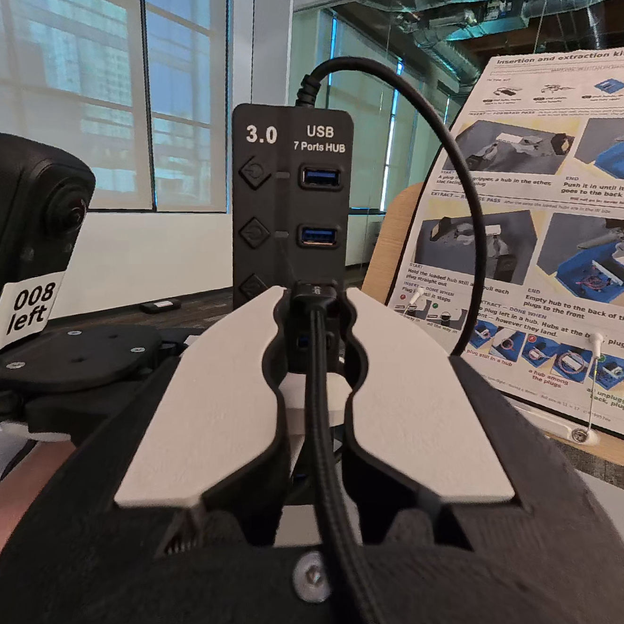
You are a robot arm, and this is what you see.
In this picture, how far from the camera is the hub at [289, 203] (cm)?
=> Approx. 14.6 centimetres
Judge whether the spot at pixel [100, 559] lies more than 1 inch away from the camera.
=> Yes
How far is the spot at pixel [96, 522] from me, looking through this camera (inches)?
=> Approx. 2.4 inches
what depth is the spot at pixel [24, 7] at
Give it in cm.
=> Approx. 215.6 centimetres
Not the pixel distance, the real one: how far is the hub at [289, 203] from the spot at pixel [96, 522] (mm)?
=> Approx. 116 millimetres
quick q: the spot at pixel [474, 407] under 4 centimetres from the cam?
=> No
